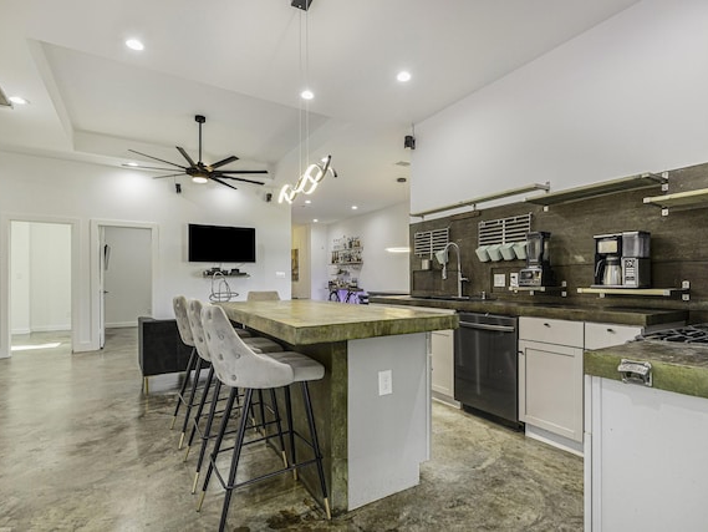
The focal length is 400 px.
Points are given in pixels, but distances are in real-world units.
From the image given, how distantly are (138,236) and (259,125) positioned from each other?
5652 mm

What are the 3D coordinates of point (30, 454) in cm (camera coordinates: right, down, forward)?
(-217, 126, 272)

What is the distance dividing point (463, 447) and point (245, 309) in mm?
1741

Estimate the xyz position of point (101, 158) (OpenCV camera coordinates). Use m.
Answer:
(-3.94, -1.67, 6.31)

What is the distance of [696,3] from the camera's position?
2.39m

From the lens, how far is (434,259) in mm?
4418

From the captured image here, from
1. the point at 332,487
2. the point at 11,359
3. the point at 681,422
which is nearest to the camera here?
the point at 681,422

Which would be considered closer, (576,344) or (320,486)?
(320,486)

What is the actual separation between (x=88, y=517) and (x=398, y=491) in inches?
61.1

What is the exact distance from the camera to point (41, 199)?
6200 millimetres

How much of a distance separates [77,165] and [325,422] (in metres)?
6.63

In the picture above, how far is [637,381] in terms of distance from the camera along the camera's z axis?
1.06 metres

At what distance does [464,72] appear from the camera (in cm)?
355

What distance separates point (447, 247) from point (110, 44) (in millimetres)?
3434

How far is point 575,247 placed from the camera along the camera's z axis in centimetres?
306

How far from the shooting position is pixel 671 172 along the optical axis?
8.20 feet

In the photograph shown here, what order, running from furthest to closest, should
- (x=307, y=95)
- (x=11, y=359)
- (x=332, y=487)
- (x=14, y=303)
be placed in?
(x=14, y=303) → (x=11, y=359) → (x=307, y=95) → (x=332, y=487)

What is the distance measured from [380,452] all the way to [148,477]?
4.60 feet

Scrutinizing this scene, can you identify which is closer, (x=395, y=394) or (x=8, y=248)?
(x=395, y=394)

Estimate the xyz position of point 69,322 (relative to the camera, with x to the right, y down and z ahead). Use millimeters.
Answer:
(-6222, 1224, 8847)

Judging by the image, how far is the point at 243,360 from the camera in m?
1.78

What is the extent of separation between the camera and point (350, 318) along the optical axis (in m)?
1.92
